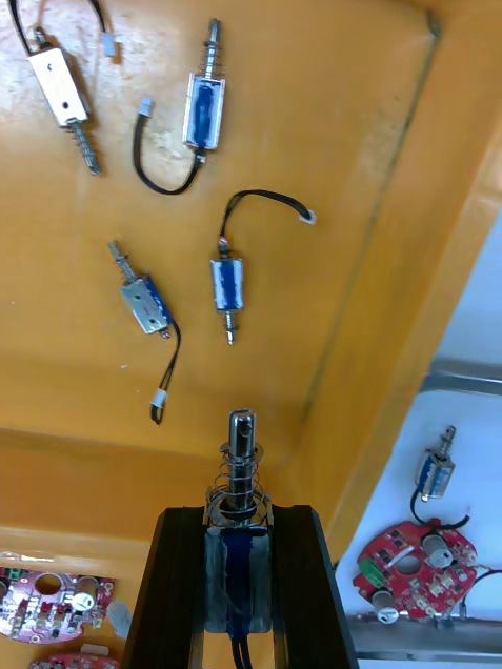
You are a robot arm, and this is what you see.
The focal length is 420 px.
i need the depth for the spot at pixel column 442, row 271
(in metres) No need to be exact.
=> 0.17 metres
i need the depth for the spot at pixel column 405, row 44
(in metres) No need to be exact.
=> 0.19 metres
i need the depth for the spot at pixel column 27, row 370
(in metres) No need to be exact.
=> 0.24 metres
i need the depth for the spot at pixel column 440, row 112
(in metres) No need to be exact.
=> 0.18 metres
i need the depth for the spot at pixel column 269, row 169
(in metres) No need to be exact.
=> 0.21 metres
